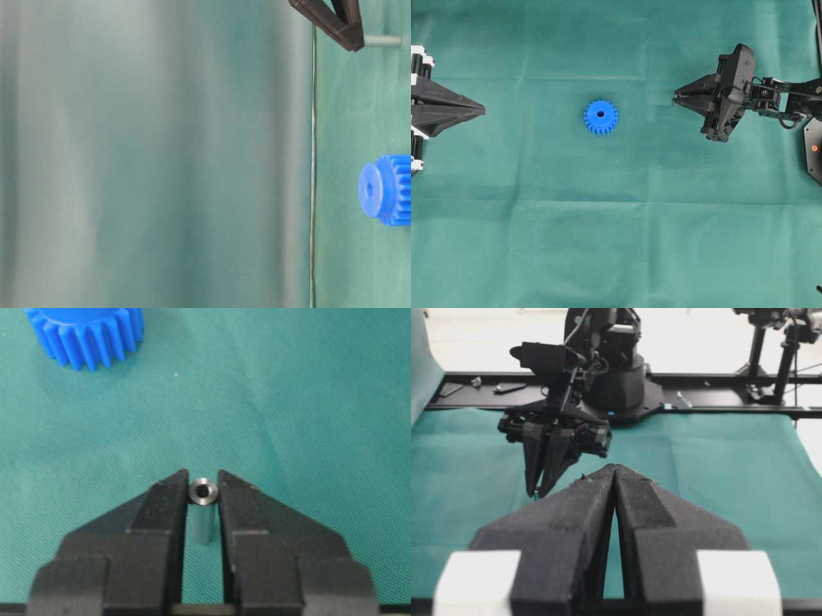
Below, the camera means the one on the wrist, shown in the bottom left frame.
| farther from camera (the shaft at x=203, y=512 vs point x=241, y=606) | The shaft at x=203, y=512 |
| point x=291, y=499 depth value | 208mm |
| range to point x=45, y=401 | 238mm |
| point x=249, y=451 camera depth | 222mm |
